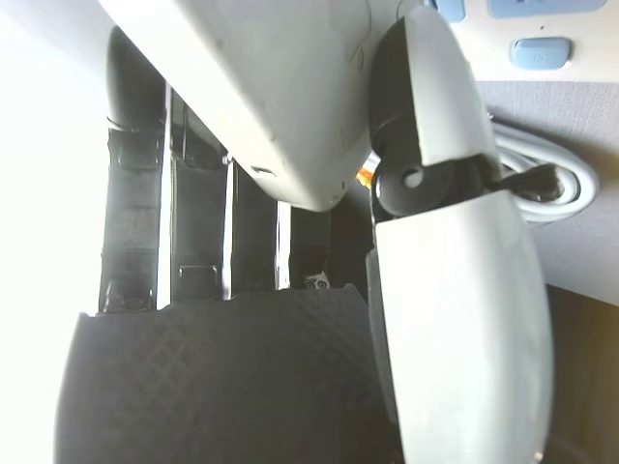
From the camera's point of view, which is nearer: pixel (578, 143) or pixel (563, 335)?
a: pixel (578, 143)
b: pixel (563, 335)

a

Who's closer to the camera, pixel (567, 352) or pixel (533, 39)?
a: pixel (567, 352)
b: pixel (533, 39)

b

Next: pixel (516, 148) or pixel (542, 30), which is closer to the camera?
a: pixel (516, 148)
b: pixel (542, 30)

b

